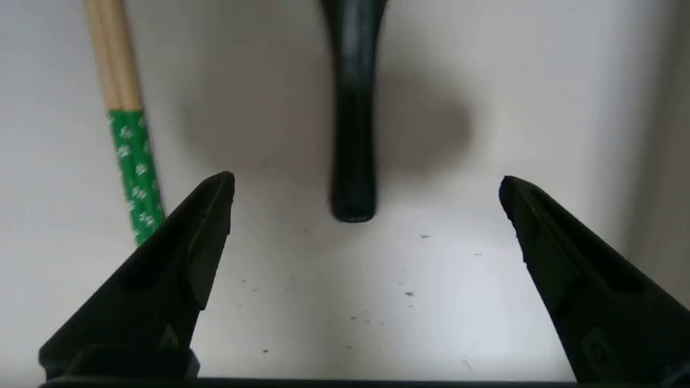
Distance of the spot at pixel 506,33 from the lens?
Approx. 14.4 centimeters.
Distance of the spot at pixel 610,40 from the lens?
Approx. 14.5 centimeters.
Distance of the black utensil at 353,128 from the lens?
Approx. 15.4 centimeters.
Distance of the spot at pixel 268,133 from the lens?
Approx. 15.7 centimeters.
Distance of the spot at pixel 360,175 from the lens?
Approx. 16.0 centimeters.
